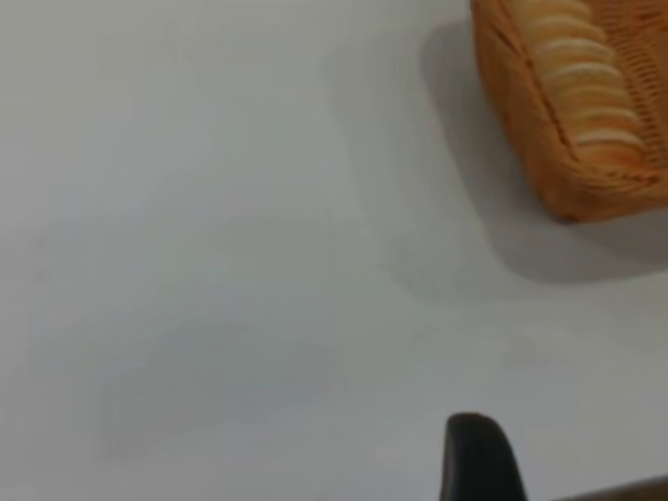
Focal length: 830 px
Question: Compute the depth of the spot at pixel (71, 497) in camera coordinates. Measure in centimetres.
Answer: 40.1 cm.

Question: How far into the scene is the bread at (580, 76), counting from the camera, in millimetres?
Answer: 481 mm.

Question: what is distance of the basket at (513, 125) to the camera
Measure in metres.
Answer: 0.491 m.

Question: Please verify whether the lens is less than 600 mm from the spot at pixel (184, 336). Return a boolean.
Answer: True

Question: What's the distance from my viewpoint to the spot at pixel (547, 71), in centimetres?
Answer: 47.9 cm.

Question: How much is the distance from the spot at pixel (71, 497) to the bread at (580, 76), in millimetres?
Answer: 353 mm.

